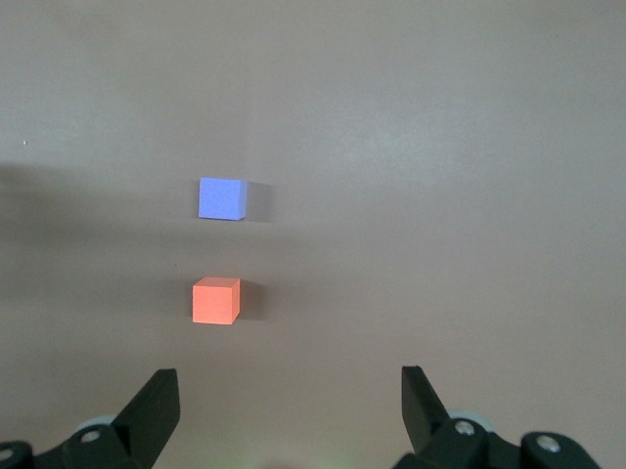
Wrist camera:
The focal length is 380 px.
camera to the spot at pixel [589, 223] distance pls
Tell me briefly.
Roughly 24.2in from the viewpoint.

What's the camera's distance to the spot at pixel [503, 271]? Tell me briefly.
I'd estimate 24.9in.

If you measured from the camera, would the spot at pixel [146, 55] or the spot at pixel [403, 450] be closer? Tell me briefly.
The spot at pixel [146, 55] is closest.

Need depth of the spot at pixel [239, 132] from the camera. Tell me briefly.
Maybe 24.0in.

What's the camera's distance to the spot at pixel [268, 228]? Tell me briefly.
It's roughly 24.9in from the lens.

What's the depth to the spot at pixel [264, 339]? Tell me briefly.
Looks like 26.1in.

